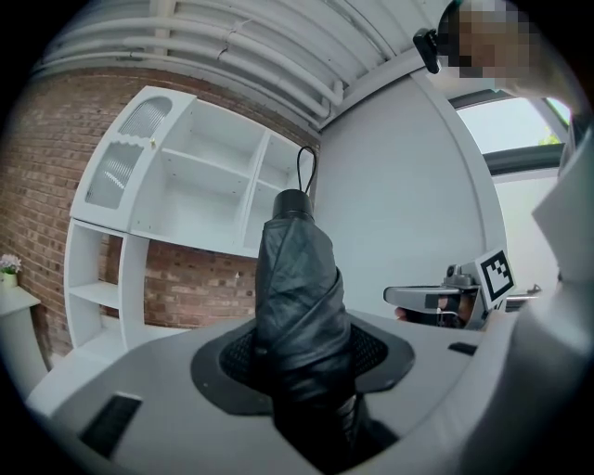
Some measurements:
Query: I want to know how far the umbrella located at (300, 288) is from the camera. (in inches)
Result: 3.1 inches
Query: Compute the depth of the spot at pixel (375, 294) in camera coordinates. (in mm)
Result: 634 millimeters
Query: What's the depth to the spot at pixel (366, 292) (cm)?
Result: 67.7 centimeters
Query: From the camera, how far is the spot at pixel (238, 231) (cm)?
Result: 52.2 centimeters
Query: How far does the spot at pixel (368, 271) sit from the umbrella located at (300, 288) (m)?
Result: 0.743 meters
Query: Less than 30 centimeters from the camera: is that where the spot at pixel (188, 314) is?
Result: no
